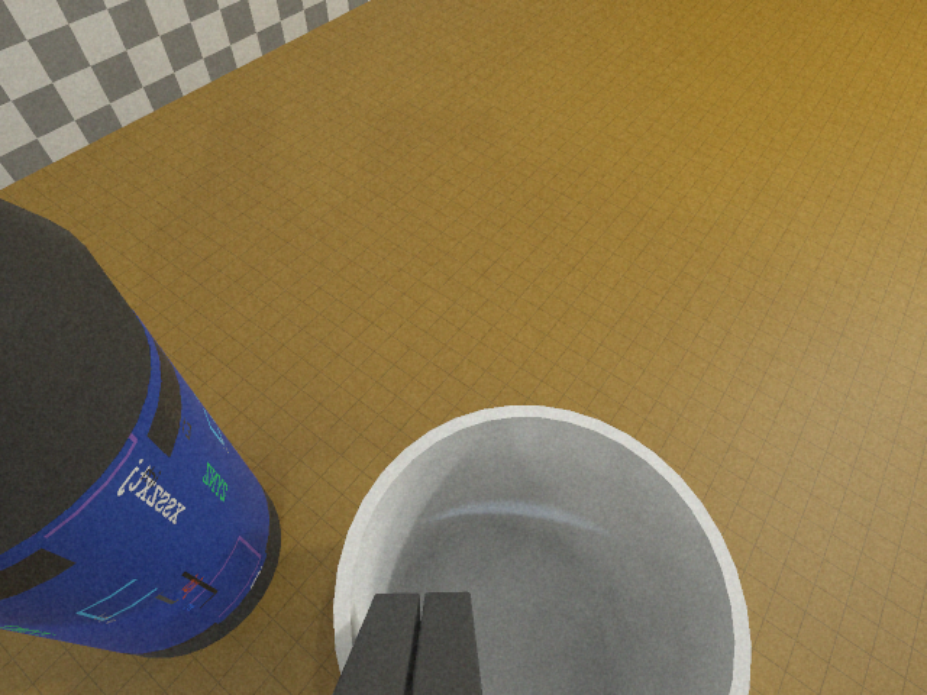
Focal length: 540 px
Q1. Which direction along each gripper axis, and how far, to get the fingertips on the bottle? Answer in mm. Reply in plain English.
A1. The gripper-frame move from the fingertips to the bottle is 53 millimetres to the left, 31 millimetres up and 8 millimetres back.

Q2. In the tool frame, what is the left/right and up/down move toward the point at (871, 659)? Answer in mm. Reply in plain English.
A2. In the plane at right angles to the fingers, the tool must move to align with the point at (871, 659) by 145 millimetres to the right and 59 millimetres down.

Q3. In the wrist camera's image, what's the vertical gap between the point at (881, 652) and the gripper's pointing direction? Answer in mm. Reply in plain English.
A3. In the tool frame, the up-or-down offset from the tool line to the point at (881, 652) is 58 millimetres down.

Q4. In 3D, how far are the fingertips from the mug? Answer in mm. Reply in plain English.
A4. The gap from the gripper tips to the mug is around 99 millimetres.

Q5. how far sideways is the point at (871, 484) from the tool tip
Answer in mm. Reply in plain English.
A5. Laterally, the point at (871, 484) lies away from the gripper tips by 171 millimetres to the right.

Q6. Determine whether the point at (881, 652) is positioned to the right of the gripper in the frame. Return a boolean.
A6. True

Q7. How far is the point at (871, 484) beyond where the jaws currently end, along the gripper axis? Answer in mm. Reply in plain English.
A7. Looking down the gripper's axis, the fingertips are behind the point at (871, 484) by 115 millimetres.

